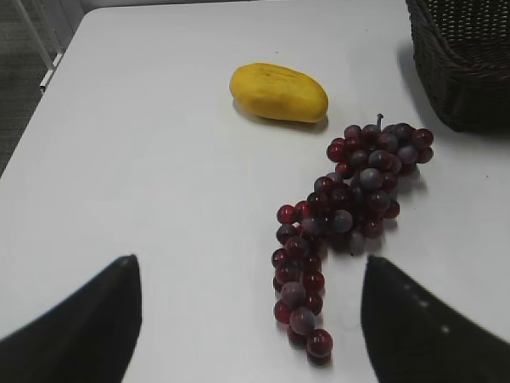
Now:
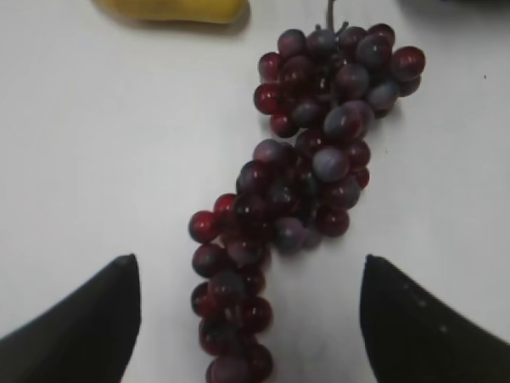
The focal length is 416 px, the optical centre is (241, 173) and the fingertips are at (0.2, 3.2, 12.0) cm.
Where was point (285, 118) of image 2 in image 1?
[345, 165]
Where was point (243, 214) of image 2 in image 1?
[313, 201]
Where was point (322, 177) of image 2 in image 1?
[365, 185]
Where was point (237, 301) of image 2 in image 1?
[302, 257]
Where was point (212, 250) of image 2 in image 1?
[290, 227]
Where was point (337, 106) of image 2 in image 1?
[377, 150]
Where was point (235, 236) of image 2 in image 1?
[306, 216]
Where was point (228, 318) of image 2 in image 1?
[295, 265]
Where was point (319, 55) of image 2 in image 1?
[369, 137]
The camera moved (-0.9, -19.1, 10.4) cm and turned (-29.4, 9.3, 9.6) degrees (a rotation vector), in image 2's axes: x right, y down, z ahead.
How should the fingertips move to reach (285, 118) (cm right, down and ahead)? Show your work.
Same point in image 1: (345, 165)
Lens distortion: small
Without the rotation = (345, 165) rotated by (29.4, -9.3, -9.6) degrees = (263, -83)
Parallax in y = -83 - 118 = -201 px
Pixels from centre = -83 - 173 = -256 px
Depth = (focal length * move down - pixels from centre * move ahead) / parallax = (416 * (-19.1) - (-256) * 10.4) / (-201) = (-7945.6 - (-2662.4)) / (-201) = -5283.2 / (-201) = 26.3 cm
Right of the camera = (x - centre x) * depth / focal length = (285 - 241) * 26.3 / 416 = 2.8 cm
Down from the camera = (y - centre y) * depth / focal length = (118 - 173) * 26.3 / 416 = -3.5 cm
Offset = (right, down, depth) - fingertips = (2.8, -3.5, 26.3) - (0.2, 3.2, 12.0) = (2.6, -6.7, 14.3) cm
Between the fingers? no
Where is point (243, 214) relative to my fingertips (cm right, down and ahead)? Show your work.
Same point in image 1: (313, 201)
Lens distortion: small
Without the rotation = (313, 201) rotated by (29.4, -9.3, -9.6) degrees = (232, -32)
Parallax in y = -32 - 214 = -246 px
Pixels from centre = -32 - 173 = -205 px
Depth = (focal length * move down - pixels from centre * move ahead) / parallax = (416 * (-19.1) - (-205) * 10.4) / (-246) = (-7945.6 - (-2132)) / (-246) = -5813.6 / (-246) = 23.6 cm
Right of the camera = (x - centre x) * depth / focal length = (243 - 241) * 23.6 / 416 = 0.1 cm
Down from the camera = (y - centre y) * depth / focal length = (214 - 173) * 23.6 / 416 = 2.3 cm
Offset = (right, down, depth) - fingertips = (0.1, 2.3, 23.6) - (0.2, 3.2, 12.0) = (-0.1, -0.9, 11.6) cm
Between the fingers? no
